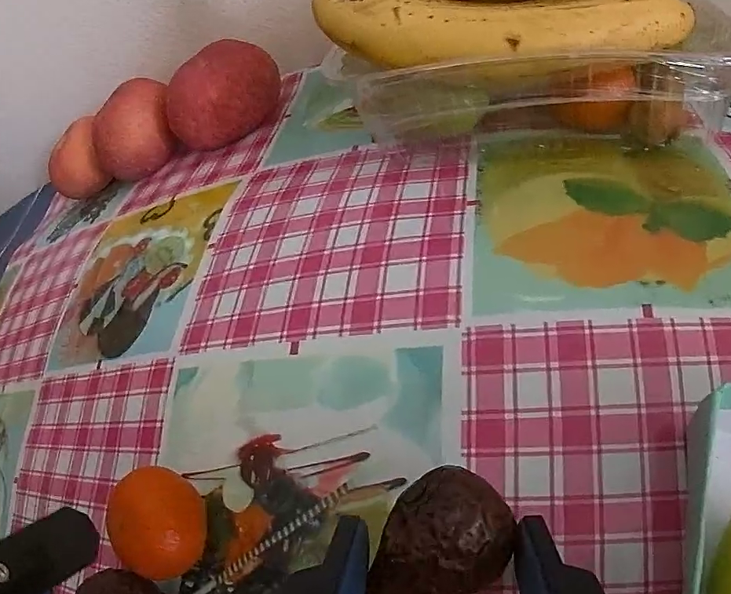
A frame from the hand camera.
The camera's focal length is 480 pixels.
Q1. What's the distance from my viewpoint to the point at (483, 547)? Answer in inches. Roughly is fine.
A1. About 4in.

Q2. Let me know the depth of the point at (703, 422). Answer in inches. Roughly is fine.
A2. About 4in.

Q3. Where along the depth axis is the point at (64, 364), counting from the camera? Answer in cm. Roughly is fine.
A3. About 24cm.

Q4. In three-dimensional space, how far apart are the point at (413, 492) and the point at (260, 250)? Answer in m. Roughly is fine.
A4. About 0.14m.

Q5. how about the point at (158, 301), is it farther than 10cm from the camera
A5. Yep.

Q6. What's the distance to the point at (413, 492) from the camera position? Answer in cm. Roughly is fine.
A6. About 11cm.

